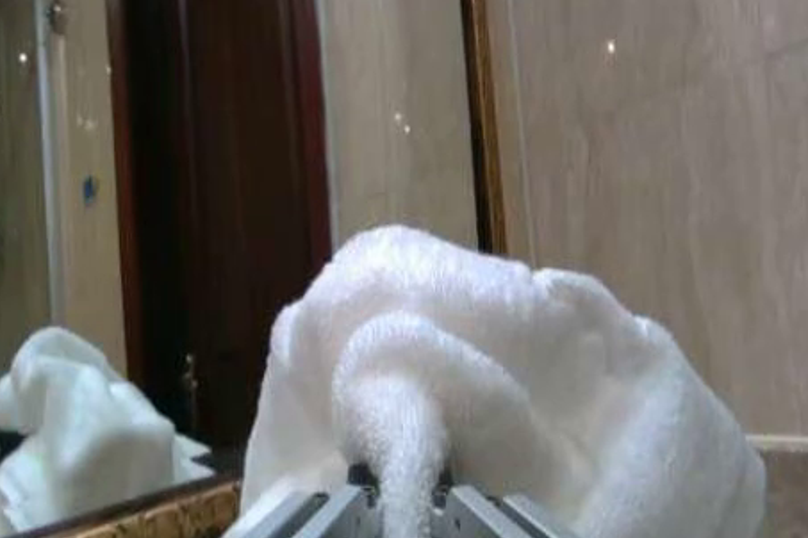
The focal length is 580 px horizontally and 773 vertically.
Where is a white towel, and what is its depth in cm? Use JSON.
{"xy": [428, 353], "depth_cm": 18.9}
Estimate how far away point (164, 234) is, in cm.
158.8
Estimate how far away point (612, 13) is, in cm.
69.3
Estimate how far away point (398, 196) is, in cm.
93.2
